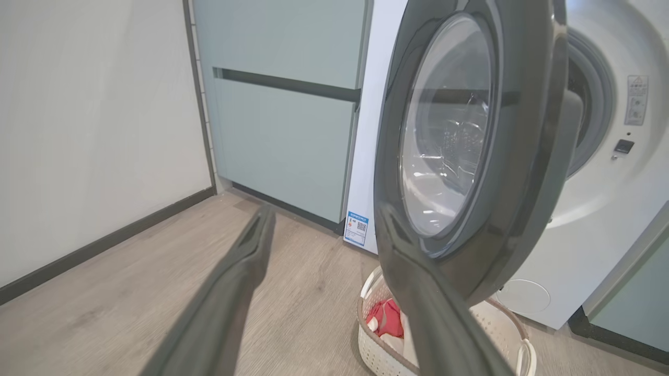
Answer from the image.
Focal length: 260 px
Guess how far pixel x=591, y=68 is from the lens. About 40.4 cm from the camera.
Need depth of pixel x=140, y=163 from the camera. Depth: 82.0 cm.
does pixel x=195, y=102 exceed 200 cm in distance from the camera nope
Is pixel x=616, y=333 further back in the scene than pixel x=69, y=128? nope
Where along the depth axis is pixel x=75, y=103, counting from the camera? Pixel x=75, y=103 sits about 63.2 cm away.
